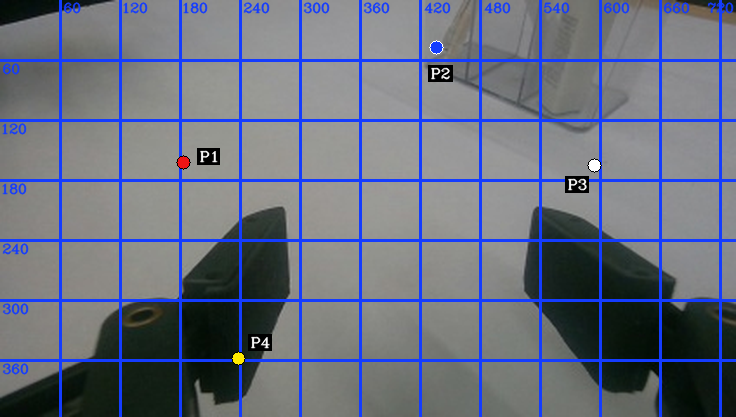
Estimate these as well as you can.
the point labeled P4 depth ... 67 mm
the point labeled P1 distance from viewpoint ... 213 mm
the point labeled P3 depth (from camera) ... 191 mm
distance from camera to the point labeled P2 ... 262 mm
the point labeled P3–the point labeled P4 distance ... 192 mm
